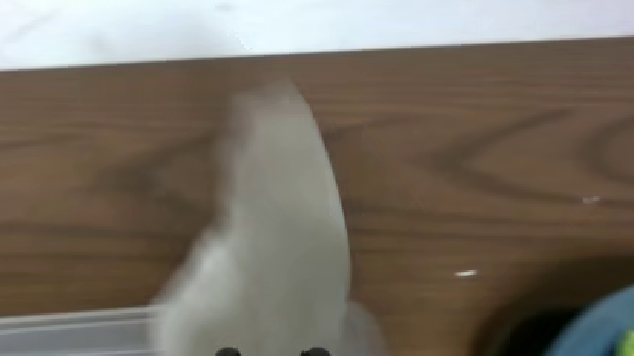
1. Give me the depth of point (198, 36). Report lengths in centimetres. Leave out the unit.
34.4
2. What's the camera depth reading for point (427, 13) in centimetres? Leave out the unit.
35.5
3. how far apart point (211, 69) and point (545, 168)
Report lengths in centimetres. Leave out the unit.
23.3
4. Taking 23 centimetres as the threshold, is point (545, 168) beyond it from the camera?
yes
5. So how much further back is point (11, 79) than point (574, 332), then in centimetres? Leave out the unit.
11.1
6. Where along the depth axis is point (211, 69), counting from the camera in centimetres? Leave out the unit.
35.6
7. Work out how far point (198, 36) is from point (11, 79). Report lengths in centimetres. Leave out the unit.
14.0
